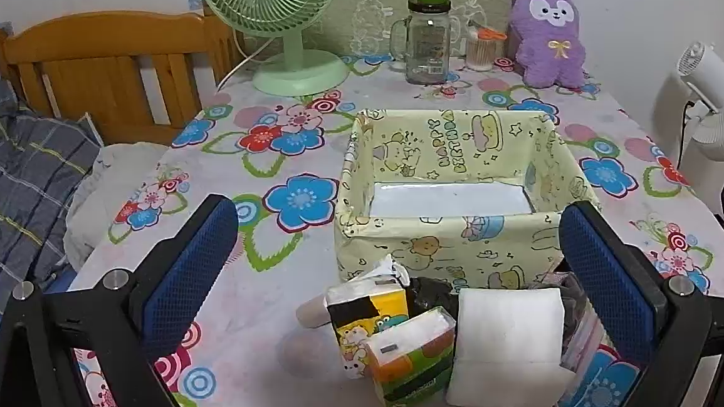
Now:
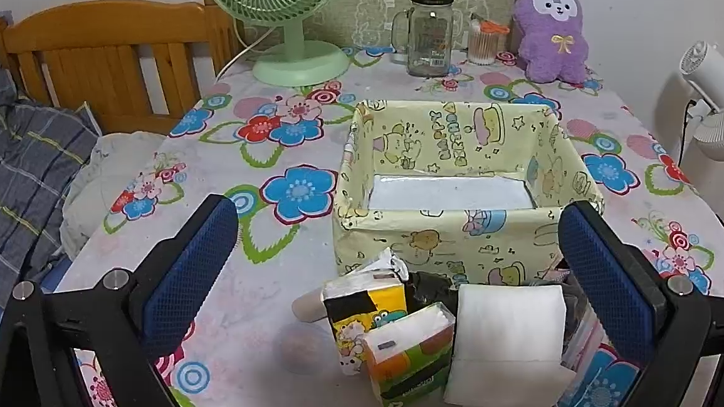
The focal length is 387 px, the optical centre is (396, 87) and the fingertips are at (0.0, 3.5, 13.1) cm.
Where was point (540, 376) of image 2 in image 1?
[540, 377]
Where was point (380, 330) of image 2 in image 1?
[383, 335]
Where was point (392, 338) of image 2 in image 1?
[395, 342]
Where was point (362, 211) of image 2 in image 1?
[363, 219]
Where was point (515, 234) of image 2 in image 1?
[513, 239]
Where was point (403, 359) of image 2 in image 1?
[405, 362]
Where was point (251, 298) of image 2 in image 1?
[254, 303]
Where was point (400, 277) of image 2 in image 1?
[401, 283]
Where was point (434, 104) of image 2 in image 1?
[432, 113]
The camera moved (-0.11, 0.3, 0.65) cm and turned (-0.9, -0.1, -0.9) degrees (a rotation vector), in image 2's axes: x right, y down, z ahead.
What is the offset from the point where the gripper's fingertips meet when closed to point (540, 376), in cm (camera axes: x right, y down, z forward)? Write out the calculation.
In image 1: (540, 377)
Lens distortion: too large to triangulate
Depth by eye: about 17.4 cm
Right of the camera: about 8.7 cm
Down from the camera: about 17.6 cm
Offset = (right, down, depth) - fingertips = (8.7, 17.6, 17.4) - (0.0, 3.5, 13.1) = (8.7, 14.1, 4.3) cm
Between the fingers? no
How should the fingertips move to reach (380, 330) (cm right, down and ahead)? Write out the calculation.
In image 1: (383, 335)
Lens distortion: too large to triangulate
Depth by eye: about 19.1 cm
Right of the camera: about -0.9 cm
Down from the camera: about 14.0 cm
Offset = (right, down, depth) - fingertips = (-0.9, 14.0, 19.1) - (0.0, 3.5, 13.1) = (-0.9, 10.5, 6.0) cm
Between the fingers? no
